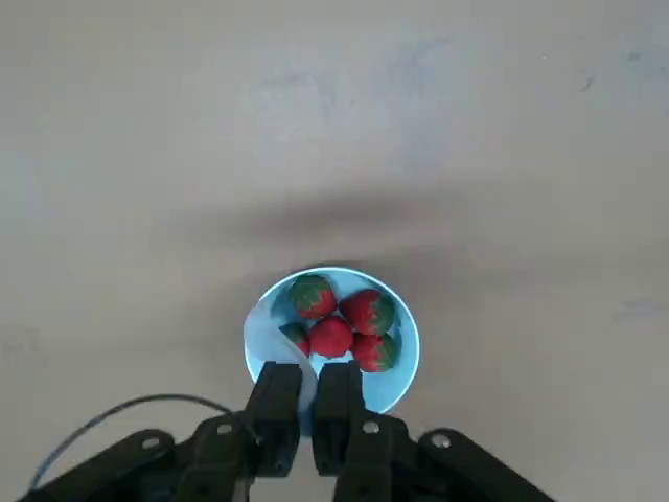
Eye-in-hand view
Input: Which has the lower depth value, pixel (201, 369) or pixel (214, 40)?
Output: Pixel (214, 40).
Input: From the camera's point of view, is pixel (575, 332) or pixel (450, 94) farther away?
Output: Pixel (575, 332).
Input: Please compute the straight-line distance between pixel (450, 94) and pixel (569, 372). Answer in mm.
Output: About 246 mm.
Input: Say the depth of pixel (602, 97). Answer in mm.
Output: About 284 mm.
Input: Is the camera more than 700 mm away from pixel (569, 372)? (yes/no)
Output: No.
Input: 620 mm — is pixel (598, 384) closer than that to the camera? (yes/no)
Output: Yes.
